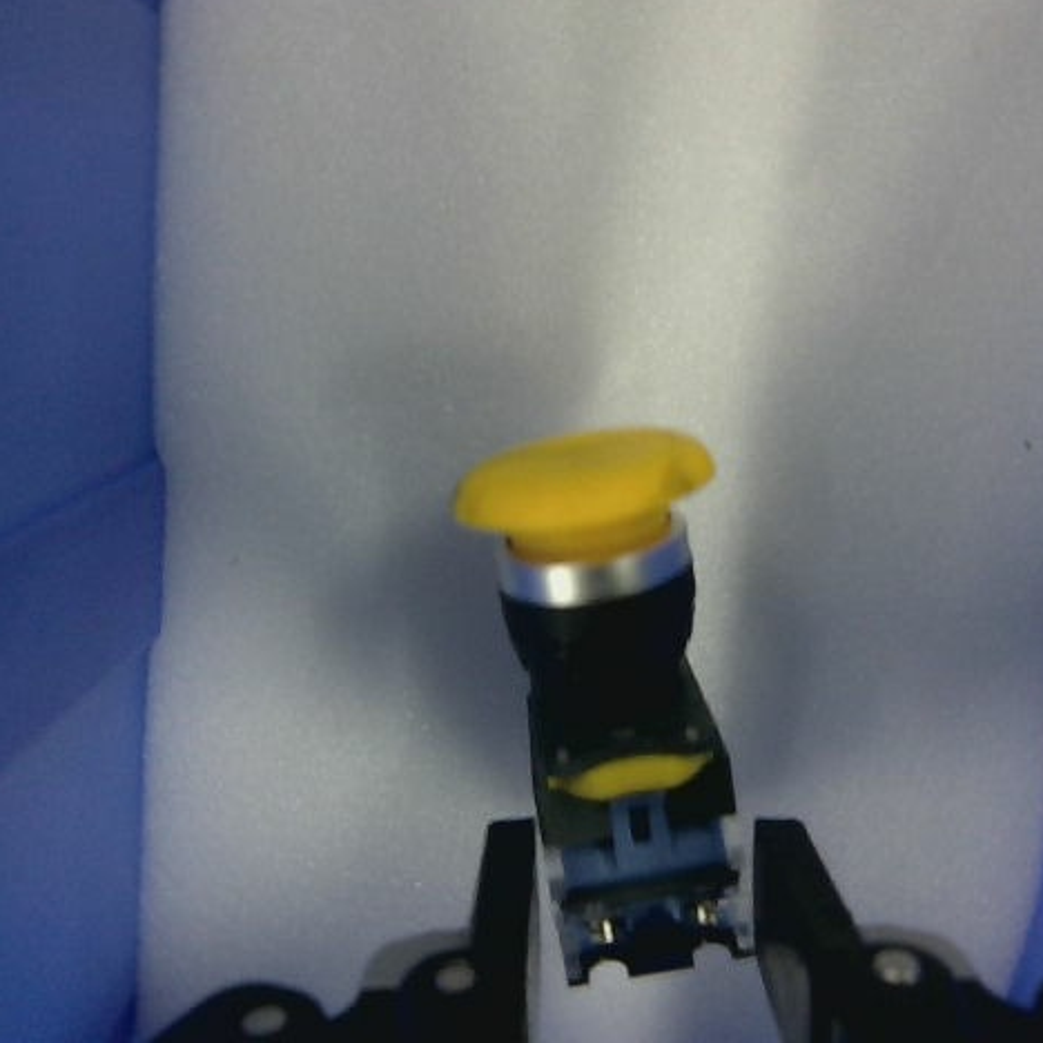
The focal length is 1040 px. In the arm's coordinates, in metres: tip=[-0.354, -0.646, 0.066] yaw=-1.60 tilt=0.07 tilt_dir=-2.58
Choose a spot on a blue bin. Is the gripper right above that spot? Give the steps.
Blue bin: at (7, 495)
Spot straight below the gripper: (645, 883)
Offset right in the image ≈ -0.083 m
Offset up in the image ≈ 0.066 m
Image right, in the arm's axes = (cos(yaw), sin(yaw)) = (cos(-1.60), sin(-1.60)) = (-0.029, -1.000)
Image up, in the arm's axes = (-sin(yaw), cos(yaw)) = (1.000, -0.029)
Move = offset right · image right + offset up · image up = -0.083 · (-0.029, -1.000) + 0.066 · (1.000, -0.029) = (0.068, 0.081) m
Goal = tip + move = (-0.354, -0.646) + (0.068, 0.081) = (-0.286, -0.565) m
Length of the move = √(0.068² + 0.081²) = 0.106 m
Lined up (within 0.02 m)? 0.106 ≥ 0.02, so no
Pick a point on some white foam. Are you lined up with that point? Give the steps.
White foam: at (843, 228)
Spot straight below the gripper: (645, 883)
Offset right in the image ≈ 0.037 m
Offset up in the image ≈ 0.101 m
Image right, in the arm's axes = (cos(yaw), sin(yaw)) = (cos(-1.60), sin(-1.60)) = (-0.029, -1.000)
Image up, in the arm's axes = (-sin(yaw), cos(yaw)) = (1.000, -0.029)
Move = offset right · image right + offset up · image up = 0.037 · (-0.029, -1.000) + 0.101 · (1.000, -0.029) = (0.100, -0.040) m
Goal = tip + move = (-0.354, -0.646) + (0.100, -0.040) = (-0.254, -0.686) m
Length of the move = √(0.100² + (-0.040)²) = 0.108 m
Lined up (within 0.02 m)? 0.108 ≥ 0.02, so no
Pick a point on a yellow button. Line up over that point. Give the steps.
Yellow button: at (580, 495)
Spot straight below the gripper: (645, 883)
Offset right in the image ≈ -0.009 m
Offset up in the image ≈ 0.062 m
Image right, in the arm's axes = (cos(yaw), sin(yaw)) = (cos(-1.60), sin(-1.60)) = (-0.029, -1.000)
Image up, in the arm's axes = (-sin(yaw), cos(yaw)) = (1.000, -0.029)
Move = offset right · image right + offset up · image up = -0.009 · (-0.029, -1.000) + 0.062 · (1.000, -0.029) = (0.062, 0.007) m
Goal = tip + move = (-0.354, -0.646) + (0.062, 0.007) = (-0.292, -0.639) m
Length of the move = √(0.062² + 0.007²) = 0.062 m
Already lined up (within 0.02 m)? 0.062 ≥ 0.02, so no
